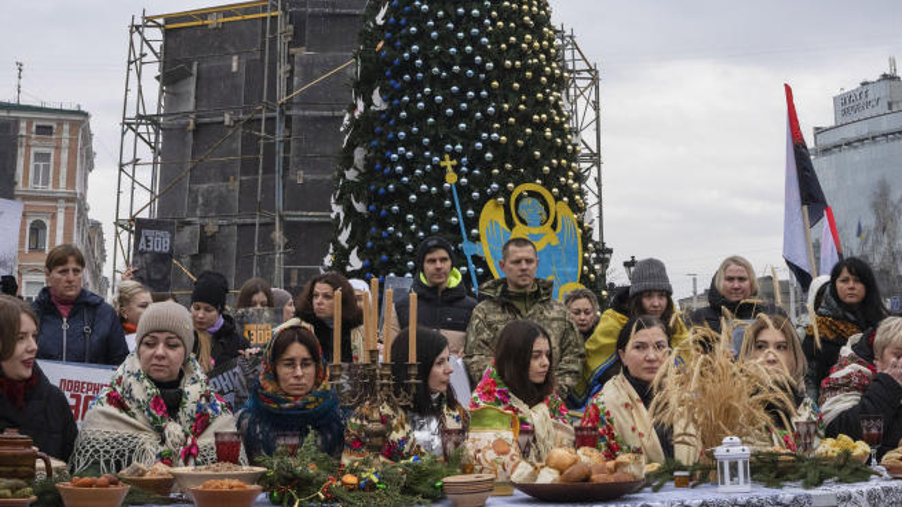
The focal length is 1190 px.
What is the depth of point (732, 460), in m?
4.121
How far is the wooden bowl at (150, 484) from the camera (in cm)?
382.8
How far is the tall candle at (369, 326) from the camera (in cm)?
469.9
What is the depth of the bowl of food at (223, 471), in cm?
370.3
